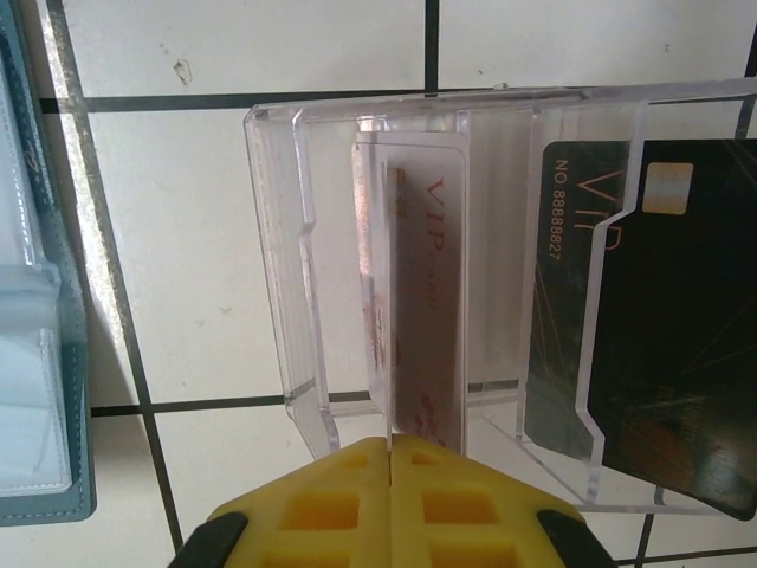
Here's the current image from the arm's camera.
(1) If the arm picks up the pale card @ column 426, row 285 and sets it down on the black card @ column 662, row 333, is its sideways motion in the image leftward?
Solution: no
(2) Looking from the camera, where would a wedge on the pale card @ column 426, row 285 stop it from drifting sideways into the black card @ column 662, row 333, right or left?
Solution: right
